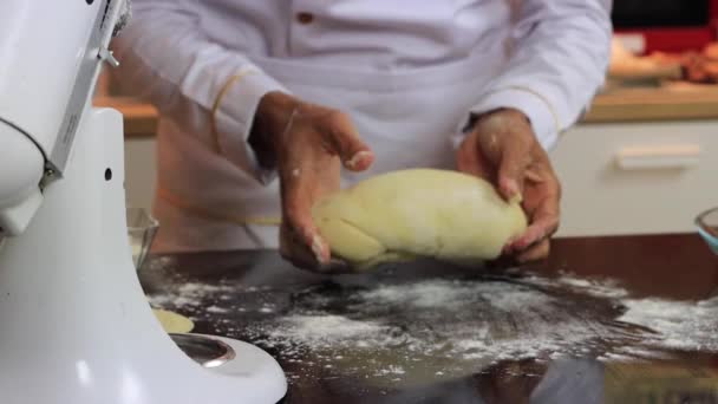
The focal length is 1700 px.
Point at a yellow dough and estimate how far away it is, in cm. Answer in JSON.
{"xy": [418, 219], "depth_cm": 175.4}
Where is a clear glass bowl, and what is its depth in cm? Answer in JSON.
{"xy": [141, 233], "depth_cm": 177.3}
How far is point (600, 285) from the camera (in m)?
1.722
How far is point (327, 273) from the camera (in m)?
1.764
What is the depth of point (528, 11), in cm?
214.7
